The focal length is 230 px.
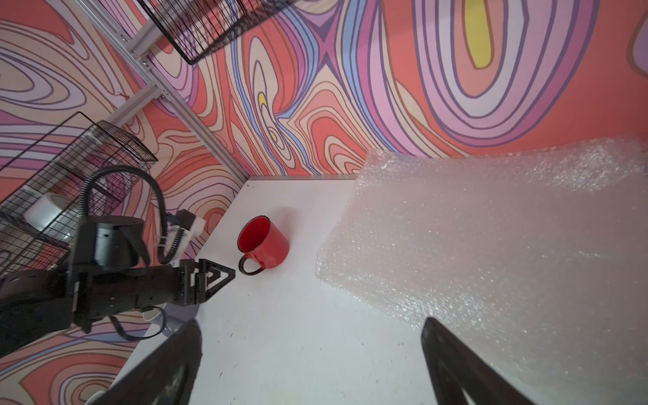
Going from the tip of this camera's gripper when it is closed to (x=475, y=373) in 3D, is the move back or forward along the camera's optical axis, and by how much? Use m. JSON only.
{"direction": "back", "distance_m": 0.030}

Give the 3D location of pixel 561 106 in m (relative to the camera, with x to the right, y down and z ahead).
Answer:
(0.351, -0.128, 0.322)

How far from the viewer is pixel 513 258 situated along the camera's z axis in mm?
330

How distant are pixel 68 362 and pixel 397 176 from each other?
0.869 m

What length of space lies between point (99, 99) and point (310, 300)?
0.682 metres

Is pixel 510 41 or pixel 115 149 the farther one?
pixel 115 149

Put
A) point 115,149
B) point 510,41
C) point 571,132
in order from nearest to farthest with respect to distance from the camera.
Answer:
point 510,41 → point 571,132 → point 115,149

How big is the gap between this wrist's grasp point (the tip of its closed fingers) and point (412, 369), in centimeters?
29.4

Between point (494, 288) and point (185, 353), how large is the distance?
1.262ft

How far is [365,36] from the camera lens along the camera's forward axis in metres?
0.367

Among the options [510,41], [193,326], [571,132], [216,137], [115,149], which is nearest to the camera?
[193,326]

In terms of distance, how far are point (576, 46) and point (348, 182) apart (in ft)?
1.359

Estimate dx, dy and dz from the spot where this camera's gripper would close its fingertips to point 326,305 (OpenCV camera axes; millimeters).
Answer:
(20, 125, 318)

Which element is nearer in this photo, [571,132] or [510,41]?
[510,41]

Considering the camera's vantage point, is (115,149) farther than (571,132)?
Yes

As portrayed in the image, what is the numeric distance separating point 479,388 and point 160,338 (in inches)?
27.58

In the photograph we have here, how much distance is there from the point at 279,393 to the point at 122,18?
0.837 metres

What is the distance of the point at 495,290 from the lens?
12.42 inches

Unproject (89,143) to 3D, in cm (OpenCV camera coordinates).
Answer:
(-52.4, -12.9, 52.7)

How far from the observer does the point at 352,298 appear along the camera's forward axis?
40.0 cm

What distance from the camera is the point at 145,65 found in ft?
2.012

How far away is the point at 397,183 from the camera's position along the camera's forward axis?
0.498 meters

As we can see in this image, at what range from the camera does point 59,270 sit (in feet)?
0.900

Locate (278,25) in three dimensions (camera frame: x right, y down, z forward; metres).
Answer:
(-0.066, -0.302, 0.415)

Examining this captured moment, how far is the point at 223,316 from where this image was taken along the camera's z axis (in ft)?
1.656

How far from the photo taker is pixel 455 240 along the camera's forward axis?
380 mm

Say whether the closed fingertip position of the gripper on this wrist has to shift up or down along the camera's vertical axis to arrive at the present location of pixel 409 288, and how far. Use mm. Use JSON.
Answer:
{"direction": "down", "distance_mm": 79}
